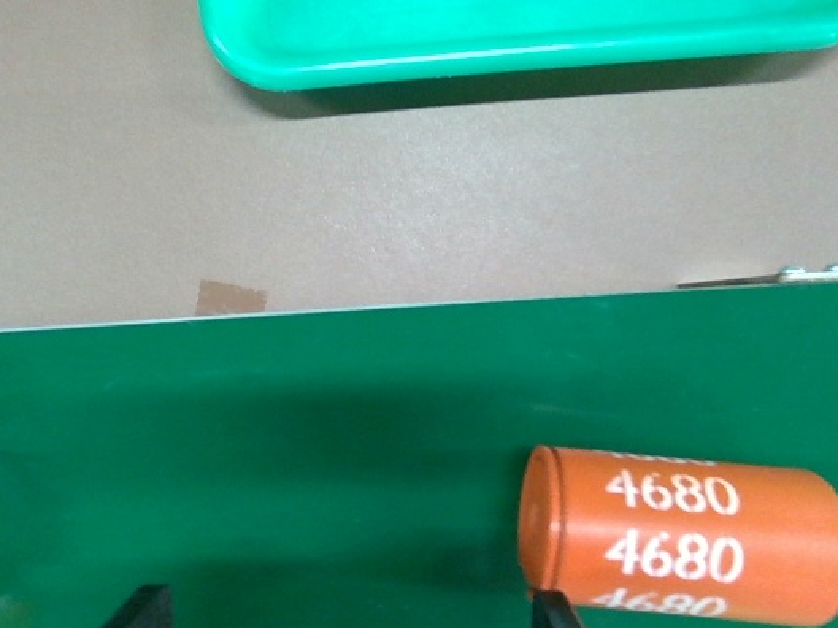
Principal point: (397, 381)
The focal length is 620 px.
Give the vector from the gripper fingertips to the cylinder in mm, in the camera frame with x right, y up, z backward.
(70, 20, 2)
